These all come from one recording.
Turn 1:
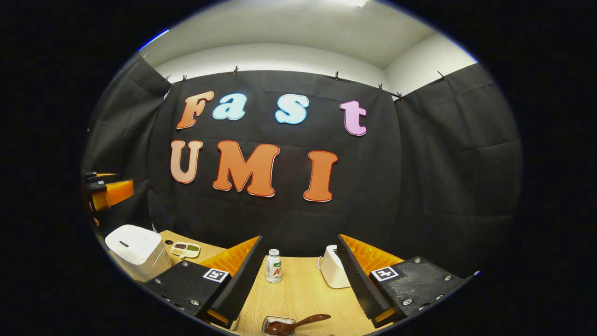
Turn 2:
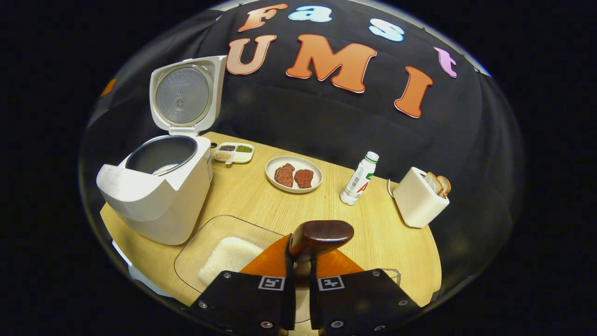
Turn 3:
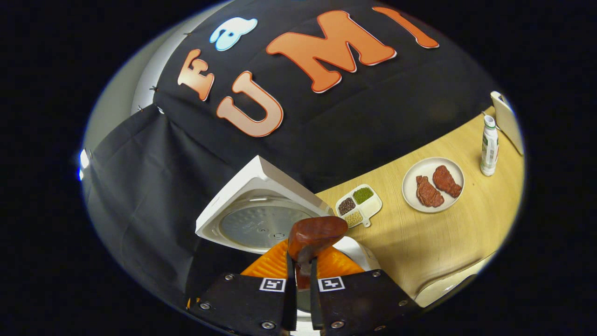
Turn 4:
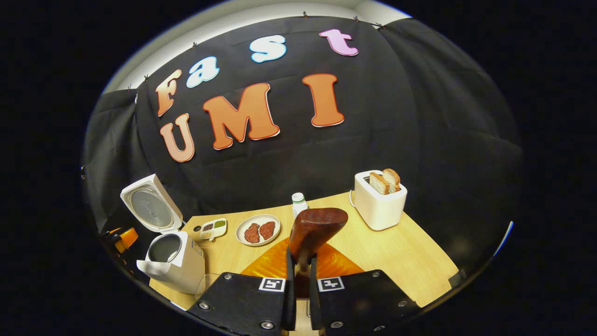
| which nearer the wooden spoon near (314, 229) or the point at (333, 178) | The wooden spoon near (314, 229). |
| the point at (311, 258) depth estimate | 3.8 inches. |
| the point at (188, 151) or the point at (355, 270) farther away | The point at (188, 151). |
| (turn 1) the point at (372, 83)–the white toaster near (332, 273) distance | 66.8 inches. |
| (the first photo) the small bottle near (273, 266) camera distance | 17.3 inches. |
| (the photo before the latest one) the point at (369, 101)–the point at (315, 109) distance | 8.1 inches. |
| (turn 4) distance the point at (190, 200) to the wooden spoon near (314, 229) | 44.3 inches. |
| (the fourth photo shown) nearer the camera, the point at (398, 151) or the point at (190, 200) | The point at (398, 151). |
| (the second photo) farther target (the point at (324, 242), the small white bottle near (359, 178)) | The small white bottle near (359, 178). |
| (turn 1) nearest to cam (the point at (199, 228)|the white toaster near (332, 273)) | The white toaster near (332, 273). |
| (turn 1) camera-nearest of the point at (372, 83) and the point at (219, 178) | The point at (219, 178). |
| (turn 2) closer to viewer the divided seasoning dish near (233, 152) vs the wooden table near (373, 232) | The wooden table. |
